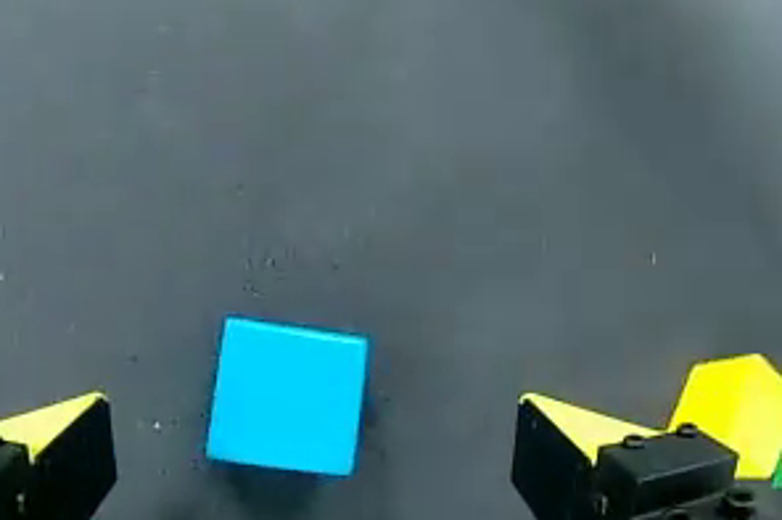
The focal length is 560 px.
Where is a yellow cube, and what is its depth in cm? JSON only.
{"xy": [735, 399], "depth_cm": 12.7}
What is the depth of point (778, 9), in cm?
24.1
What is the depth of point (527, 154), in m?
0.171
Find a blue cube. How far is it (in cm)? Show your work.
Location: (291, 384)
Endpoints: (217, 387), (361, 407)
Size in pixels = √((361 - 217)² + (407 - 387)²) = 145 px
Actual size ≈ 2.9 cm
Depth = focal length · actual size / size in pixels = 560 · 2.9 / 145 = 11.2 cm
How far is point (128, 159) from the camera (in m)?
0.151
